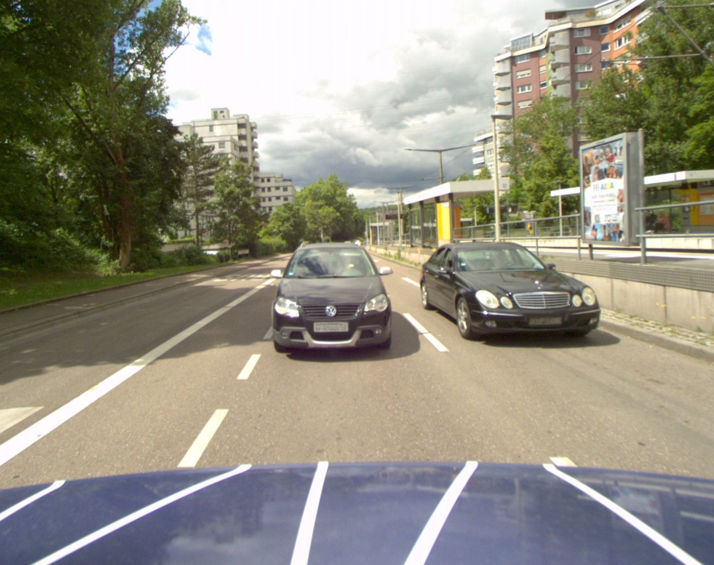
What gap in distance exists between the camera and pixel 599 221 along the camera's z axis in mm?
8252

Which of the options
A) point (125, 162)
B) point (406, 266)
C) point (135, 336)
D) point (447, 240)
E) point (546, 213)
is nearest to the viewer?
point (135, 336)

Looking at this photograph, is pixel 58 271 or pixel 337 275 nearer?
pixel 337 275

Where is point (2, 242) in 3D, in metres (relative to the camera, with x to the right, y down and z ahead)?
(-16.07, -1.79, 18.54)

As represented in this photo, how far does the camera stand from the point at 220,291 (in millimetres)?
15555

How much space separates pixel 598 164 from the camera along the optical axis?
26.5ft

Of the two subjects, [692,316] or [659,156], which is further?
[659,156]

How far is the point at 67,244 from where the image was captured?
69.7 ft

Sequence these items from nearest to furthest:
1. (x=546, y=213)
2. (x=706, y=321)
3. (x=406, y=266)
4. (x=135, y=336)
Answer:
(x=706, y=321)
(x=135, y=336)
(x=406, y=266)
(x=546, y=213)

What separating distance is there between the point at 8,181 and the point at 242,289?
32.7 ft

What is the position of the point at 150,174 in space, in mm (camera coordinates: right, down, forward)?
(-11227, -5822, 22339)

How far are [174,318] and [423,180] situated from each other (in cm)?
3399

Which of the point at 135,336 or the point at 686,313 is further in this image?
the point at 135,336

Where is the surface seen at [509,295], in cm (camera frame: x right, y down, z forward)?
(217, 16, 666)

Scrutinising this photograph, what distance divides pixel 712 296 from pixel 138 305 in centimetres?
1240

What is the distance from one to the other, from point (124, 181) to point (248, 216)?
1845cm

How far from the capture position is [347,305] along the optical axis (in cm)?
622

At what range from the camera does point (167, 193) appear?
2300 centimetres

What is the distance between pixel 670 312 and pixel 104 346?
8.79 metres

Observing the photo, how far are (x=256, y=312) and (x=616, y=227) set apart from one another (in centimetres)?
753

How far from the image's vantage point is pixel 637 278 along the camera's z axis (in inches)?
287

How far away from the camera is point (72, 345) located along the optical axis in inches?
289

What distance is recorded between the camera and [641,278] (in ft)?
23.7
